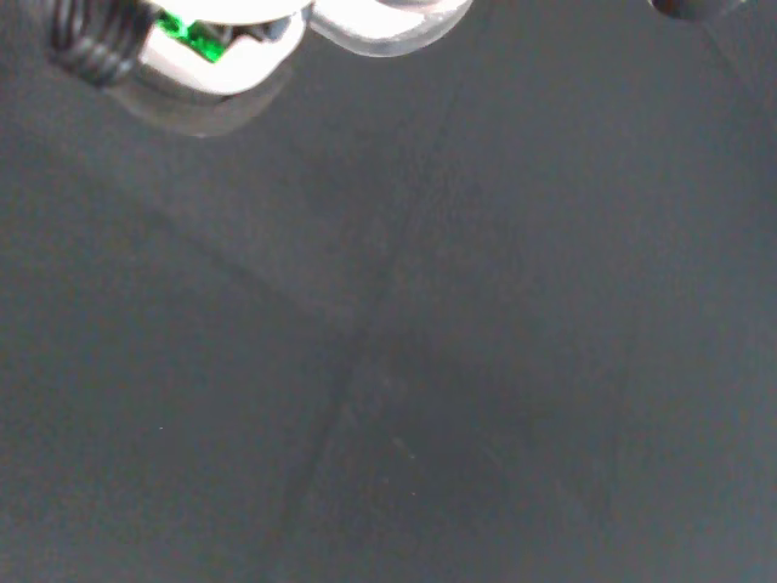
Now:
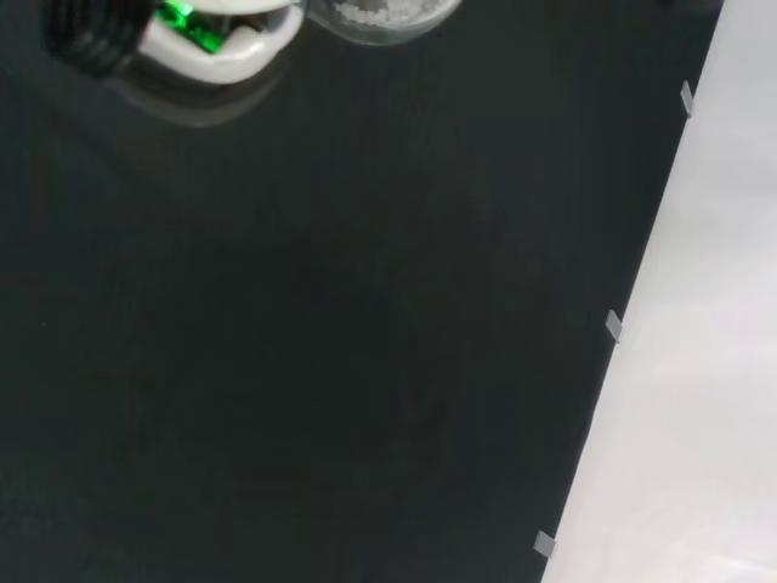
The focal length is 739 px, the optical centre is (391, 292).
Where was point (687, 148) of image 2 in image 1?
out of view
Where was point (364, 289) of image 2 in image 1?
[497, 365]
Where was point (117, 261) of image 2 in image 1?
[231, 352]
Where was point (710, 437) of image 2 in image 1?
out of view
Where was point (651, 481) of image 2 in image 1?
out of view
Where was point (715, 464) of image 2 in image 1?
out of view
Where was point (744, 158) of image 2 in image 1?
out of view
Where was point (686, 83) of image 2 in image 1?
out of view
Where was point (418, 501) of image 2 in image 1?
out of view
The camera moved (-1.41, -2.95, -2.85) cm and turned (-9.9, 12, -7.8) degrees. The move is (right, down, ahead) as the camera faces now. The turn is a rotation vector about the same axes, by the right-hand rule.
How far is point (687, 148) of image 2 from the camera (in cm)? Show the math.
In image 1: out of view, so can't triangulate
Depth ≈ 85.8 cm
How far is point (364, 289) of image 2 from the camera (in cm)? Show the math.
In image 1: (497, 365)
Lens distortion: small
With the camera's turn undone = (497, 365) rotated by (9.9, -12, 7.8) degrees = (339, 240)
Parallax in y = 240 - 289 = -49 px
Pixels from centre = 240 - 292 = -52 px
Depth = (focal length × move down - pixels from centre × move ahead) / parallax = (739 × (-2.95) - (-52) × (-2.85)) / (-49) = (-2180.05 - 148.2) / (-49) = -2328.25 / (-49) = 47.5 cm
